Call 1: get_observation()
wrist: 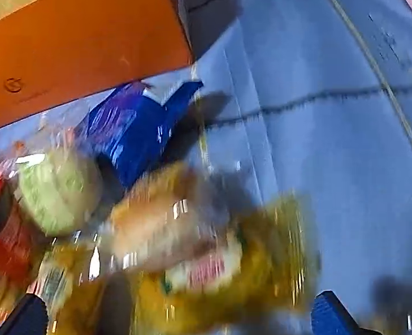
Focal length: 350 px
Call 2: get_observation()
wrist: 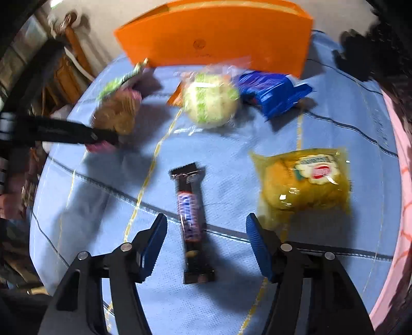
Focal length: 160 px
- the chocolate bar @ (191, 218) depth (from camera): 14.6 centimeters
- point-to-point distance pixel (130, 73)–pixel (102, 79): 20.3 centimeters
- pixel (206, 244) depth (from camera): 14.3 centimeters
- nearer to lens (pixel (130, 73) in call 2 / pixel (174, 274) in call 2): pixel (174, 274) in call 2
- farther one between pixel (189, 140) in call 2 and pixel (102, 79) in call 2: pixel (102, 79) in call 2
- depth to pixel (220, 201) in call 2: 15.4 centimeters
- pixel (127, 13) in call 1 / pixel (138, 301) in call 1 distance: 20.8 centimeters
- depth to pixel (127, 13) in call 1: 24.6 centimeters
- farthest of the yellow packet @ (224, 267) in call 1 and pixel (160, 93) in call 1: pixel (160, 93) in call 1
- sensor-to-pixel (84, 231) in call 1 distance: 22.9 centimeters
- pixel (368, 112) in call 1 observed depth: 24.3 centimeters
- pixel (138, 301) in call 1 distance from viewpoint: 19.6 centimeters
